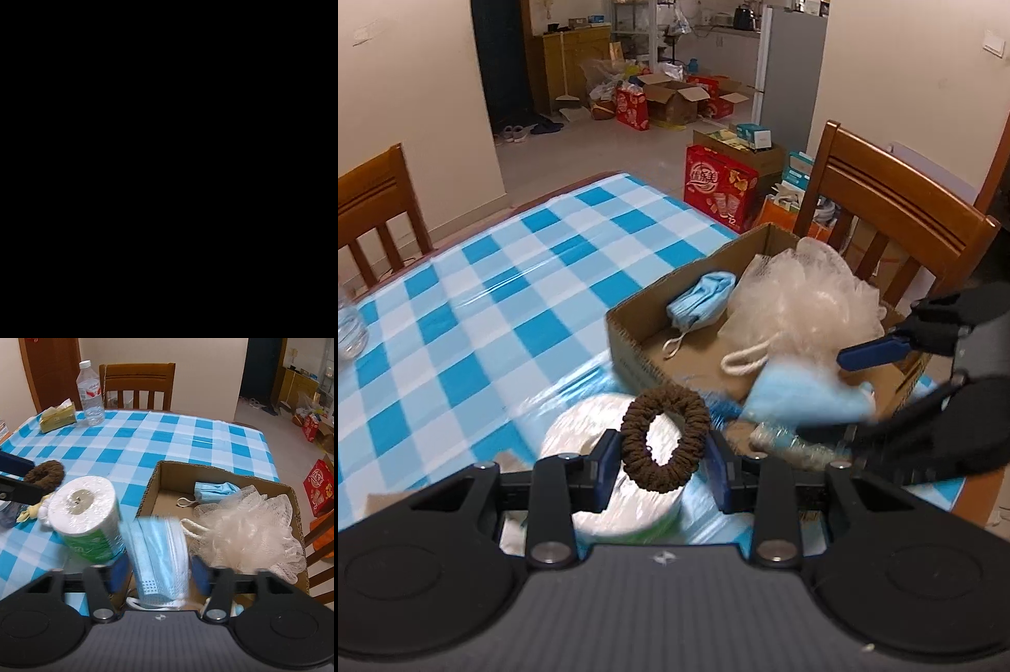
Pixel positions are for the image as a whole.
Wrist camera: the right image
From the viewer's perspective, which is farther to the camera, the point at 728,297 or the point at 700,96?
the point at 700,96

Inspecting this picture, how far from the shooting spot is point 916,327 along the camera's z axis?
0.204 meters

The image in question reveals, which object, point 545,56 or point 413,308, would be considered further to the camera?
point 545,56

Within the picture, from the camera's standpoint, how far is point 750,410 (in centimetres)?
23.5

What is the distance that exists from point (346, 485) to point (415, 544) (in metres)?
0.410

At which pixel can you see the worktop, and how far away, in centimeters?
(461, 310), 45.0 centimeters

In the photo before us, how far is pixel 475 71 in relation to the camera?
1380 millimetres

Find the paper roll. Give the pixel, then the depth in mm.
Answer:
(635, 505), 220 mm

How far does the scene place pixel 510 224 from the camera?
1.894 ft

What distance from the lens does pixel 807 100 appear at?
1.724 m

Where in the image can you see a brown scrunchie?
[666, 447]

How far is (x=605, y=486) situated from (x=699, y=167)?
1.918 meters

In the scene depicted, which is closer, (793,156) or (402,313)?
(402,313)

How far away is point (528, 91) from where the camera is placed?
10.159 ft

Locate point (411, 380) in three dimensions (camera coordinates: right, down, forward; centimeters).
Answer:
(-31.1, 5.1, 37.8)

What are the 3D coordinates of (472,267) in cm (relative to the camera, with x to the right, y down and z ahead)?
(-29.9, -10.4, 50.9)

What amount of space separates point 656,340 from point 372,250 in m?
1.954

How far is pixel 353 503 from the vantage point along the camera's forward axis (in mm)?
272

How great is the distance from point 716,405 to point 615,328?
0.116 m

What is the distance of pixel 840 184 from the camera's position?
669mm
